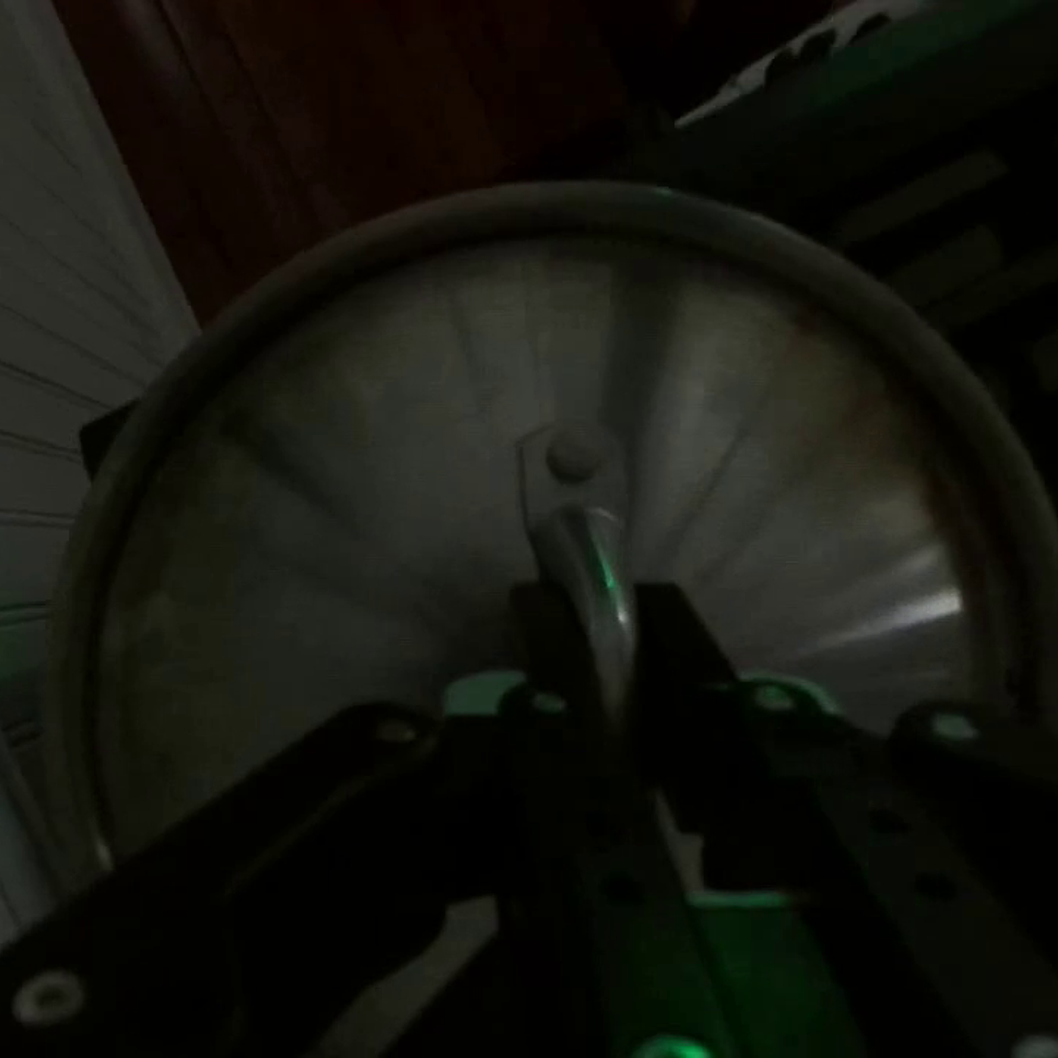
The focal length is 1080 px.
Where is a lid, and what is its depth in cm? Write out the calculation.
Location: (297, 563)
Edge pixels: (72, 548), (1011, 436)
Size in the image = √((1011 - 72)² + (548 - 436)²) = 946 px
Actual size ≈ 16.5 cm
Depth = focal length · actual size / size in the image = 1080 · 16.5 / 946 = 18.8 cm
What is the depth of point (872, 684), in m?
0.185
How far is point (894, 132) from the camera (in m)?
0.293
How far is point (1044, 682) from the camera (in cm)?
18.7
